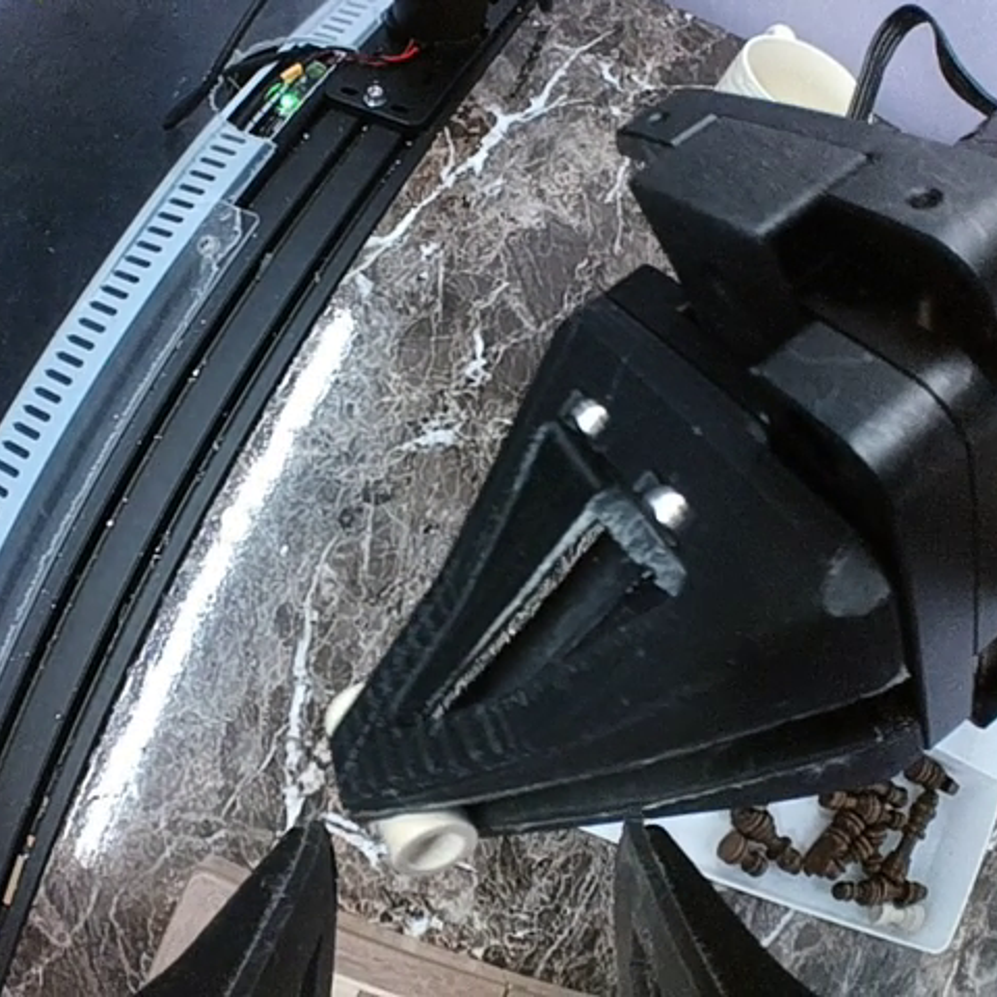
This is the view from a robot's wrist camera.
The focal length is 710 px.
The white divided tray near (x=975, y=757) is located 38 centimeters from the end effector's fingertips.
